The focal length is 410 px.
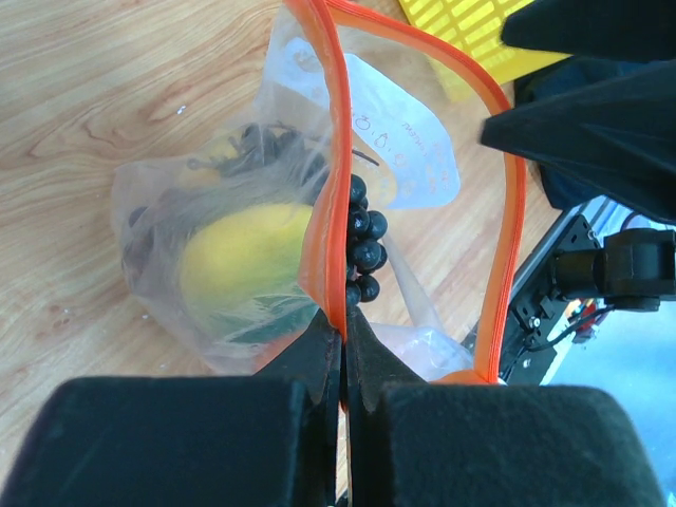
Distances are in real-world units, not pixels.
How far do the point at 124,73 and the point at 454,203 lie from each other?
0.345m

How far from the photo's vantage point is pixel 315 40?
0.133 meters

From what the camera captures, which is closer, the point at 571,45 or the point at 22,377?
the point at 571,45

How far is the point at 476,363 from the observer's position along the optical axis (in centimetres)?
18.3

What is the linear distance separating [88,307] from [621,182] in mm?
326

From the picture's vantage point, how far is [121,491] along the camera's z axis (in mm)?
29

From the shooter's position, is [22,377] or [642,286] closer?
[22,377]

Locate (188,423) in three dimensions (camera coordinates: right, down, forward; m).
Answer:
(-0.012, 0.013, 0.032)

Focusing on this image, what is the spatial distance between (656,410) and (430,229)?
1.701 feet

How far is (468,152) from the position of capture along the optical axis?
19.25 inches

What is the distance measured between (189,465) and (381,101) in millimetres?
197

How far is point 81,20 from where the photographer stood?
0.306 m

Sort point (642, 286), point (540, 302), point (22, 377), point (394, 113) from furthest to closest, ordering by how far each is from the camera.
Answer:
point (540, 302), point (642, 286), point (22, 377), point (394, 113)

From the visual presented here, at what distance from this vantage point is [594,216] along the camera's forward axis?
599mm

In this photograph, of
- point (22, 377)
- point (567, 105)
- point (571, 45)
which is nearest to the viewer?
point (567, 105)

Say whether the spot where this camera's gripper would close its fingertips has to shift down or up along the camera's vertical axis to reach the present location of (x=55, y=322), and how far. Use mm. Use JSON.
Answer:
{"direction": "down", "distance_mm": 27}

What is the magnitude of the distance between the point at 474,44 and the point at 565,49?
10.00 inches

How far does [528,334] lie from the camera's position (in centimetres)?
50.5

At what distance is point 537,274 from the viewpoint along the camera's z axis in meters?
0.518

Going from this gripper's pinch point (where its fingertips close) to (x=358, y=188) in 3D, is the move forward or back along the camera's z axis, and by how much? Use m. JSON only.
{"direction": "forward", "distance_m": 0.071}

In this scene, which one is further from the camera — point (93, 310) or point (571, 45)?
point (93, 310)

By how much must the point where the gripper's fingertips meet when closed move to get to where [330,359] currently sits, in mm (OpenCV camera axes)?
(-2, 4, -59)

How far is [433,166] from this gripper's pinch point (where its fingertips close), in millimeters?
109

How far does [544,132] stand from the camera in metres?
0.144

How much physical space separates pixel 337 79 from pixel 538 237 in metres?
0.489

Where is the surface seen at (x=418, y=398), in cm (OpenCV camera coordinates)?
(0.6, 1.2, 3.4)

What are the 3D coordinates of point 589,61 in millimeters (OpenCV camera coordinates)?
(299, -238, 496)
